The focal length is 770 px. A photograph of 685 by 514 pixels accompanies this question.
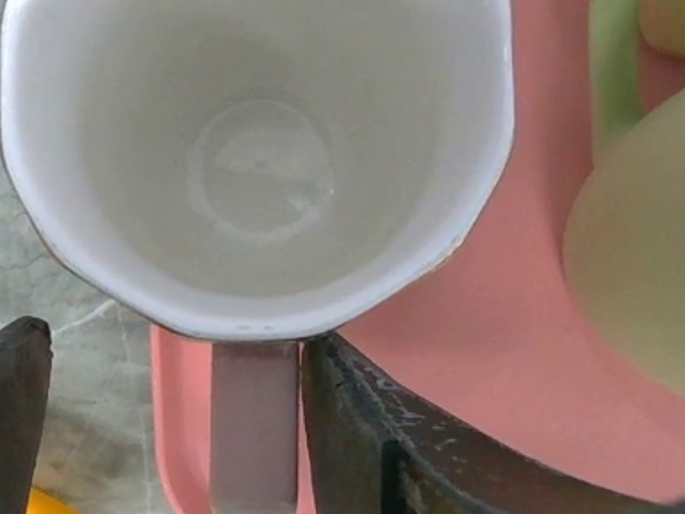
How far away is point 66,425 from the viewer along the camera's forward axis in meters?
0.23

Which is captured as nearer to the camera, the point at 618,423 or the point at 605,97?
the point at 605,97

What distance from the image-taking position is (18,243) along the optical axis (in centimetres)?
22.6

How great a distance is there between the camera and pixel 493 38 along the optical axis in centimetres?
11.9

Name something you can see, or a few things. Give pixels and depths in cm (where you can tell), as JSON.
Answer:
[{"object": "pink tray", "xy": [537, 345], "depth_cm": 23.6}, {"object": "pink mug", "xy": [261, 77]}, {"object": "green mug", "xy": [678, 256], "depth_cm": 14.8}]

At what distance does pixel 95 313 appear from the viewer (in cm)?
22.8

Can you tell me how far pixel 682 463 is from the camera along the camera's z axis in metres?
0.24

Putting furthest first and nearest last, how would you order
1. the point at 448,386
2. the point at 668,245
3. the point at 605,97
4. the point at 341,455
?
1. the point at 448,386
2. the point at 605,97
3. the point at 668,245
4. the point at 341,455

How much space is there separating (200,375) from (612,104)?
13.4cm

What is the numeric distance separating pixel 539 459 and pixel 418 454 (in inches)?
6.36

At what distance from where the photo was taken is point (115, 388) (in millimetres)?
228

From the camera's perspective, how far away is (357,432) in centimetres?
9.6

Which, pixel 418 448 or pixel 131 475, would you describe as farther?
pixel 131 475

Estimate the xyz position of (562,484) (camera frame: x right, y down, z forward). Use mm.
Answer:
(20, 21, 77)

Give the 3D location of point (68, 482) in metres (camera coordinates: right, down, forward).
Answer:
(-0.083, 0.069, 0.225)

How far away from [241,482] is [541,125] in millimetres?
147

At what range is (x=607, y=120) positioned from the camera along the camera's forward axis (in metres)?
0.21

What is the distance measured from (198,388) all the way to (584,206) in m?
0.12
